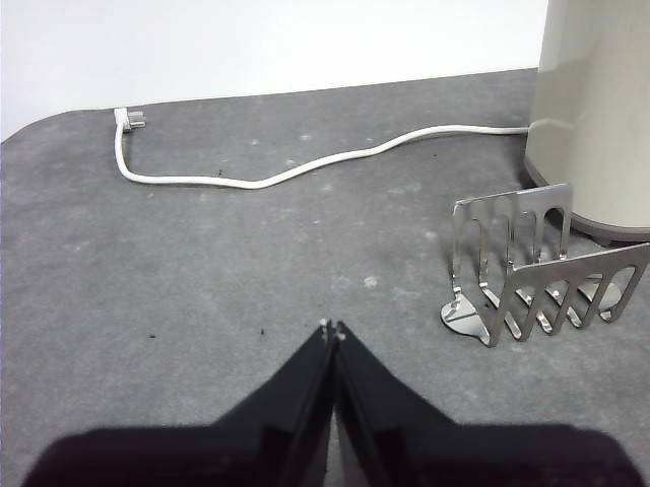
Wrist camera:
Which is the far one, the point at (x=259, y=395) or the point at (x=61, y=116)? -> The point at (x=61, y=116).
How much more distant than the point at (x=181, y=139) is the point at (x=494, y=62)? -> 5.6 in.
So how far away from us is the point at (x=252, y=305) in this picture? -> 12.5 in.
depth of the point at (x=593, y=82) -> 11.6 in.
What is the distance between the point at (x=258, y=47) and the point at (x=252, y=305), measured point to point? -> 20.0 in.
Say the depth of the point at (x=258, y=47). -> 27.3 in.
